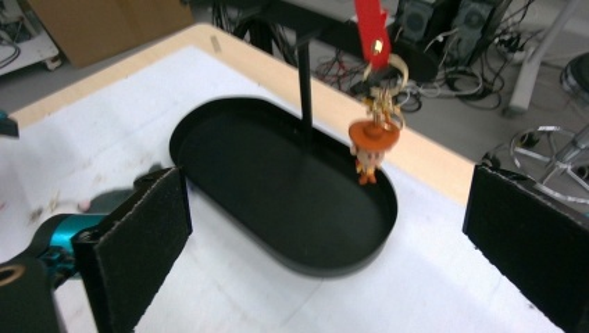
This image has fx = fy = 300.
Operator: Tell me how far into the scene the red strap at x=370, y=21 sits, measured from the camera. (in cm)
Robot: About 19.4 cm from the camera.
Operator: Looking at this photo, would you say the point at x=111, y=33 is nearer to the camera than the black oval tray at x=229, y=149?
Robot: no
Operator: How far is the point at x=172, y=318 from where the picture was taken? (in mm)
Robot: It's 278 mm away.
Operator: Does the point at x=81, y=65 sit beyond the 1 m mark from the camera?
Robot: yes
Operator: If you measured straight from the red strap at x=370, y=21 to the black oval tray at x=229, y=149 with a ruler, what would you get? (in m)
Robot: ~0.256 m
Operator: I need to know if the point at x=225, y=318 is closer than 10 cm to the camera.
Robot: no
